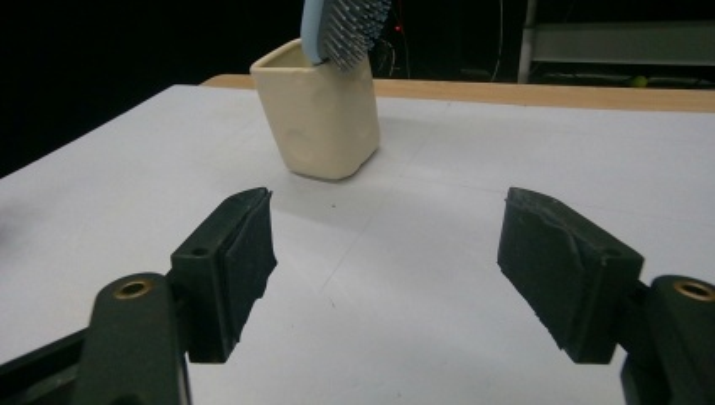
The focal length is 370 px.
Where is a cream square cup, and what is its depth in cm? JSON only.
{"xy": [319, 103], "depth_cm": 28.3}
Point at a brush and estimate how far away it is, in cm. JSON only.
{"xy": [341, 27], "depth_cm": 23.3}
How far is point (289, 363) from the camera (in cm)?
21.0
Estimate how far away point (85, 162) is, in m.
0.47
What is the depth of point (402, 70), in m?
1.82
